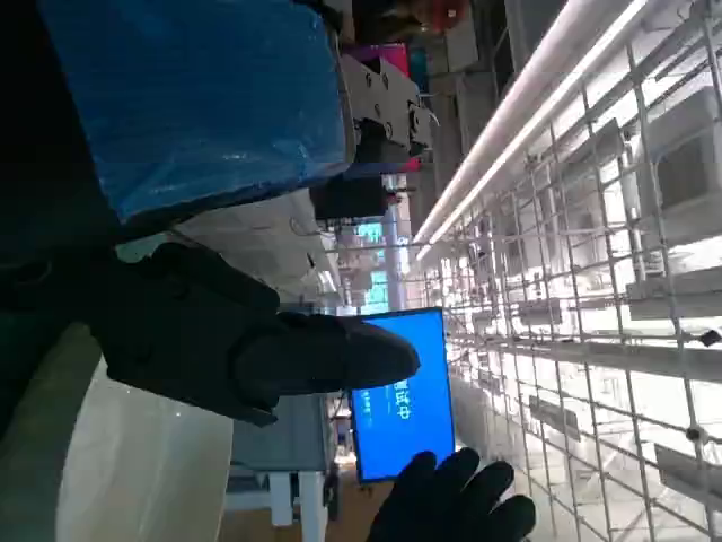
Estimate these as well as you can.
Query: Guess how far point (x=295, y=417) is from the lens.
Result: ~1.079 m
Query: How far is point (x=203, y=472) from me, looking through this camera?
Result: ~0.408 m
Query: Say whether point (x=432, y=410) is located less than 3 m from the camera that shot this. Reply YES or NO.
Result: YES
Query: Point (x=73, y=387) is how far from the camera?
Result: ~0.224 m
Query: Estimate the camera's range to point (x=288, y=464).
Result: ~1.064 m
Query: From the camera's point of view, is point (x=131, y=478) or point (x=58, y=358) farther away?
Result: point (x=131, y=478)
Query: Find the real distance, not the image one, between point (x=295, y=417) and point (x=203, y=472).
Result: ~0.691 m
